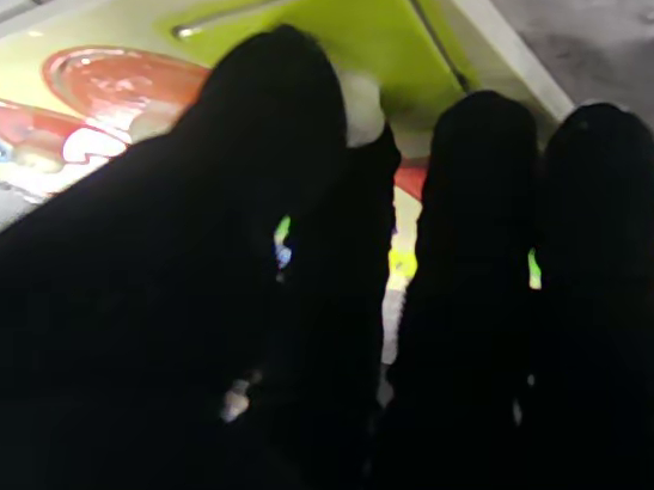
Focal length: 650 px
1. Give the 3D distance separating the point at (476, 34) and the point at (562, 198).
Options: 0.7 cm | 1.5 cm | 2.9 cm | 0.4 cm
2.9 cm
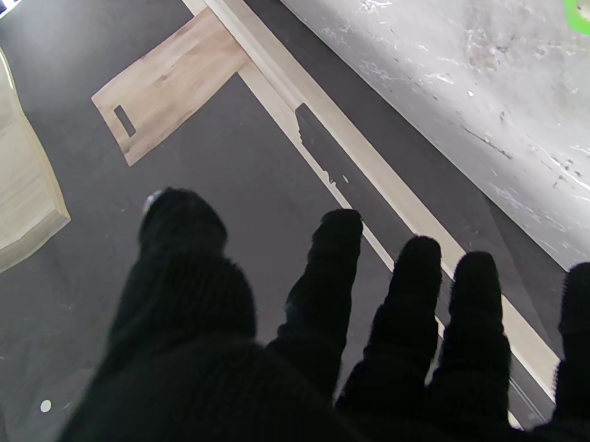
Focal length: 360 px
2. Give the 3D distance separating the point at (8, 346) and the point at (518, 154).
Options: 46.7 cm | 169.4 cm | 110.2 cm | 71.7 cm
71.7 cm
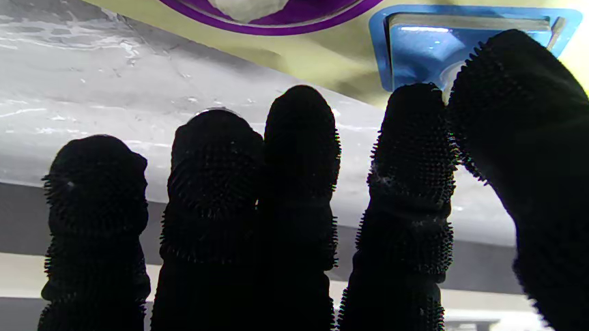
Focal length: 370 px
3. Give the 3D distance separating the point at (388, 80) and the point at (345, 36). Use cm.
2.4 cm
